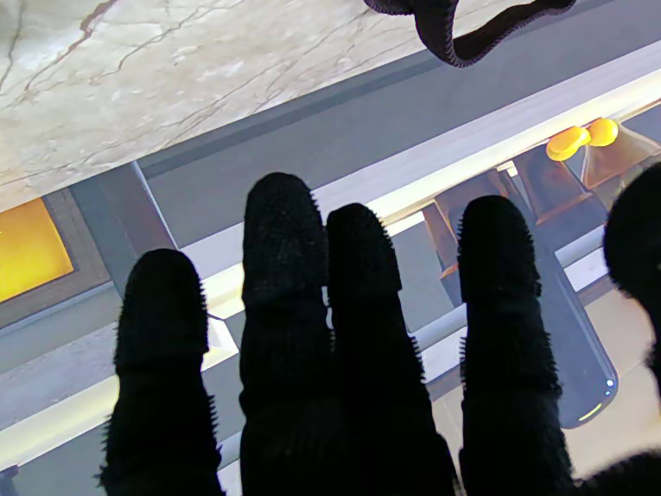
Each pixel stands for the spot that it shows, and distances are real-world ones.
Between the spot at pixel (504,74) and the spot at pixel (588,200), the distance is one hundred fifty-nine millimetres.
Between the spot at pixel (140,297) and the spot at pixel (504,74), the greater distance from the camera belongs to the spot at pixel (504,74).
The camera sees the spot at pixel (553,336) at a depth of four hundred thirty-three millimetres.
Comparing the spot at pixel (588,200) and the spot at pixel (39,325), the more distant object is the spot at pixel (588,200).
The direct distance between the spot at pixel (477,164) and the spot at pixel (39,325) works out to four hundred one millimetres.
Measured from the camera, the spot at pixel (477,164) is four hundred fifty-seven millimetres away.
